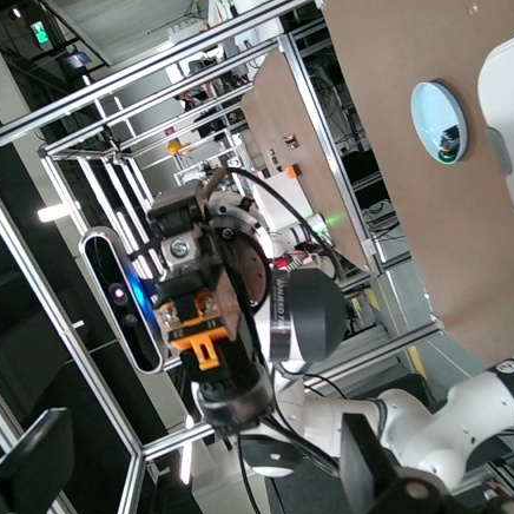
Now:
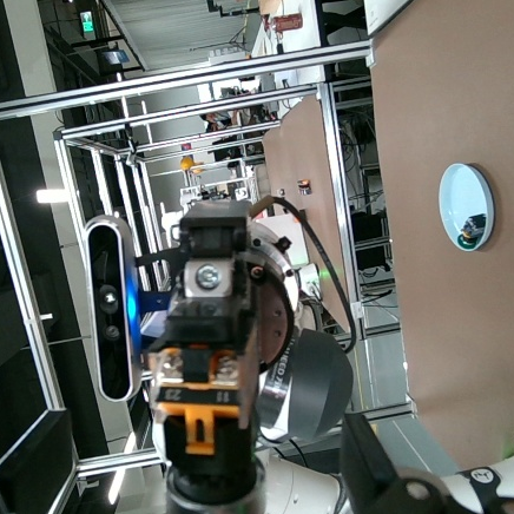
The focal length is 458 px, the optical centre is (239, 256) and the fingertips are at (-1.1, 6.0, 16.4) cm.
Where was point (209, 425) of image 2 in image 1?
[209, 346]
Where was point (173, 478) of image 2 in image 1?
[201, 394]
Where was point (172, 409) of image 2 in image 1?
[182, 344]
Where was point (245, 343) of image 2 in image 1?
[217, 283]
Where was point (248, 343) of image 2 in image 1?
[219, 283]
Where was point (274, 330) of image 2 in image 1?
[255, 274]
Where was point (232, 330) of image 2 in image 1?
[205, 277]
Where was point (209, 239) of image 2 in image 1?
[173, 221]
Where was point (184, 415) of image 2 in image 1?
[191, 345]
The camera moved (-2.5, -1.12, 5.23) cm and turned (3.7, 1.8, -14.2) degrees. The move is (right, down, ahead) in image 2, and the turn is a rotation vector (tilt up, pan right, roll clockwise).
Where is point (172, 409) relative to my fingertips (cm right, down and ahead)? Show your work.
In image 1: (182, 344)
Lens distortion: small
Without the rotation = (182, 344) rotated by (-3.7, -1.8, 14.2) degrees = (143, 356)
Disparity in y = 356 − 409 = -53 px
Pixels from centre = 356 − 256 = 100 px
Depth = (focal length × move down − pixels from centre × move ahead) ÷ disparity = (458 × (-1.12) − 100 × 5.23) ÷ (-53) = (-512.96 − 523) ÷ (-53) = -1035.96 ÷ (-53) = 19.5 cm
Right of the camera = (x − centre x) × depth ÷ focal length = (172 − 239) × 19.5 ÷ 458 = -2.9 cm
Down from the camera = (y − centre y) × depth ÷ focal length = (409 − 256) × 19.5 ÷ 458 = 6.5 cm
From the fingertips = (right, down, depth) − fingertips = (-2.9, 6.5, 19.5) − (-1.1, 6.0, 16.4) = (-1.8, 0.5, 3.1) cm
Between the fingers? no
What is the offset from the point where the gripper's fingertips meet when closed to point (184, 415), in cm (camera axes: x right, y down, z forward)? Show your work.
In image 1: (191, 345)
Lens distortion: small
Without the rotation = (191, 345) rotated by (-3.7, -1.8, 14.2) degrees = (151, 360)
Disparity in y = 360 − 415 = -55 px
Pixels from centre = 360 − 256 = 104 px
Depth = (focal length × move down − pixels from centre × move ahead) ÷ disparity = (458 × (-1.12) − 104 × 5.23) ÷ (-55) = (-512.96 − 543.92) ÷ (-55) = -1056.88 ÷ (-55) = 19.2 cm
Right of the camera = (x − centre x) × depth ÷ focal length = (184 − 239) × 19.2 ÷ 458 = -2.3 cm
Down from the camera = (y − centre y) × depth ÷ focal length = (415 − 256) × 19.2 ÷ 458 = 6.7 cm
From the fingertips = (right, down, depth) − fingertips = (-2.3, 6.7, 19.2) − (-1.1, 6.0, 16.4) = (-1.2, 0.7, 2.8) cm
Between the fingers? no
